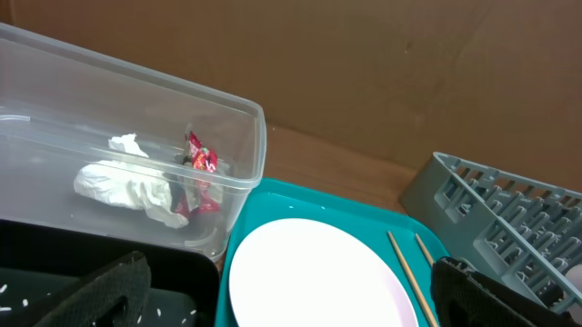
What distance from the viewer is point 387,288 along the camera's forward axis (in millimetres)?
314

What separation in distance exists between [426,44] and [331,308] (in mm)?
492

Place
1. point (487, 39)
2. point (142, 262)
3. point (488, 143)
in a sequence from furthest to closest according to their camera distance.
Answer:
point (488, 143) → point (487, 39) → point (142, 262)

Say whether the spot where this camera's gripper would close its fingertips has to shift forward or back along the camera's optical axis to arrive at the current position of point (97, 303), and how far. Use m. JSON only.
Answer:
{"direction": "back", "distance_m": 0.025}

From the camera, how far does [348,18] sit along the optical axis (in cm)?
51.7

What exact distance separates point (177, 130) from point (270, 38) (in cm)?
25.8

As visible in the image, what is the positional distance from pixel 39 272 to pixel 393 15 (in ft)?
1.914

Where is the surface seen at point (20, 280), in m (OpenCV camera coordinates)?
(-0.196, 0.084, 0.211)

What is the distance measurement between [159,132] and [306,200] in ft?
0.715

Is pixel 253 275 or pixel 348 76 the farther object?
pixel 348 76

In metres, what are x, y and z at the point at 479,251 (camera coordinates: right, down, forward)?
(0.242, 0.112, 0.378)

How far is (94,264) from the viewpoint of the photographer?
0.734 feet

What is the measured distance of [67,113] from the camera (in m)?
0.368

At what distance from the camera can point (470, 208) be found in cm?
40.5

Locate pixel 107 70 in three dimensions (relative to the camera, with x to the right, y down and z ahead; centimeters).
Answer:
(-21.6, -11.0, 34.4)

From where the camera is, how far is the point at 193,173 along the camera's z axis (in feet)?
0.726

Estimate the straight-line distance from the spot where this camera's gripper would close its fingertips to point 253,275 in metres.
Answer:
0.195

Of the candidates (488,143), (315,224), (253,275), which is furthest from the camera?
(488,143)

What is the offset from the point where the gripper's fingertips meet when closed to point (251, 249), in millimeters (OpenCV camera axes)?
(-39, 50, 195)

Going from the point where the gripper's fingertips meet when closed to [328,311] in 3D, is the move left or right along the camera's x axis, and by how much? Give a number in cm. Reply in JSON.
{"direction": "right", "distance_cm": 3.5}

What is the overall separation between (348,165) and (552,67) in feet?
1.448

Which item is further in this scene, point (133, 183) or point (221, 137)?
point (221, 137)

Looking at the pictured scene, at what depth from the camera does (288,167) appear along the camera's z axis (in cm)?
48.8

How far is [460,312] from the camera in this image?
8.1 centimetres

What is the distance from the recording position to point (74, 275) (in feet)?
0.739

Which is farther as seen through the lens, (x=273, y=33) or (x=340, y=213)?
(x=273, y=33)

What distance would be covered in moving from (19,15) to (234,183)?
576 mm
